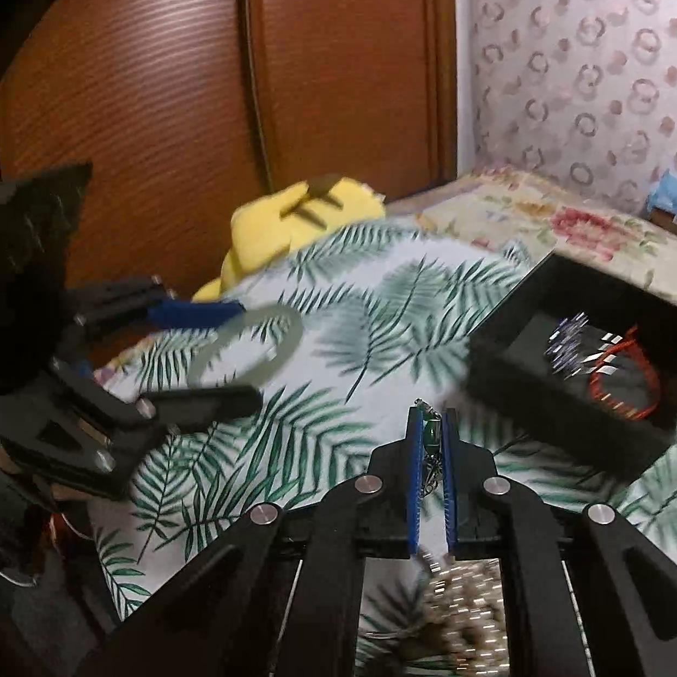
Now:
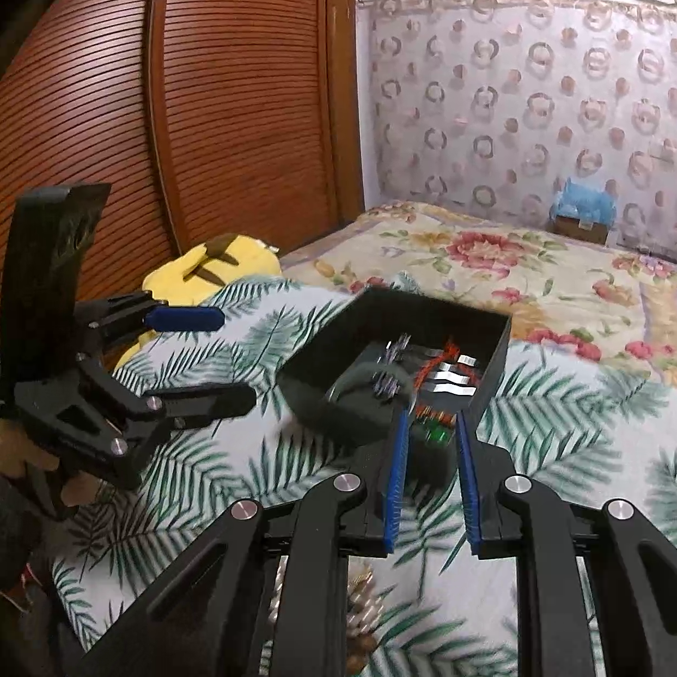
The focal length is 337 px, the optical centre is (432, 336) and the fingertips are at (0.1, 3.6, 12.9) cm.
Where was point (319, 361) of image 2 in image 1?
[502, 325]
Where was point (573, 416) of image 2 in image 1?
out of view
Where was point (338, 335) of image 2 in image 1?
[522, 301]
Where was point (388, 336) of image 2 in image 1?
[560, 309]
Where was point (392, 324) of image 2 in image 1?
[567, 299]
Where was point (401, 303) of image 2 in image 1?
[585, 277]
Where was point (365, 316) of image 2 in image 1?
[548, 285]
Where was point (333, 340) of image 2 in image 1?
[517, 304]
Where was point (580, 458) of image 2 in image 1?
out of view
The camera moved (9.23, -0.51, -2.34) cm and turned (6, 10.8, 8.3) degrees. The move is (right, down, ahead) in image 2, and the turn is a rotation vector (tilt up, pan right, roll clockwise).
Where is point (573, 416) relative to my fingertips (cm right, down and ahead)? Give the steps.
In image 1: out of view, so can't triangulate
Depth ≈ 24.1 cm
Right of the camera ≈ 11.0 cm
Down from the camera ≈ 6.2 cm
From the fingertips = (right, down, depth) - fingertips = (11.0, 6.2, 24.1) - (0.1, 3.6, 12.9) = (10.9, 2.6, 11.2) cm
Would closing now pinch that exact spot? no
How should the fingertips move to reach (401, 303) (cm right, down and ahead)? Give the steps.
In image 1: (585, 277)
Lens distortion: too large to triangulate
Depth ≈ 28.7 cm
Right of the camera = (x - centre x) * depth / focal length = (401 - 432) * 28.7 / 337 = -2.6 cm
Down from the camera = (y - centre y) * depth / focal length = (303 - 336) * 28.7 / 337 = -2.8 cm
From the fingertips = (right, down, depth) - fingertips = (-2.6, -2.8, 28.7) - (0.1, 3.6, 12.9) = (-2.7, -6.4, 15.8) cm
Would closing now pinch that exact spot? no
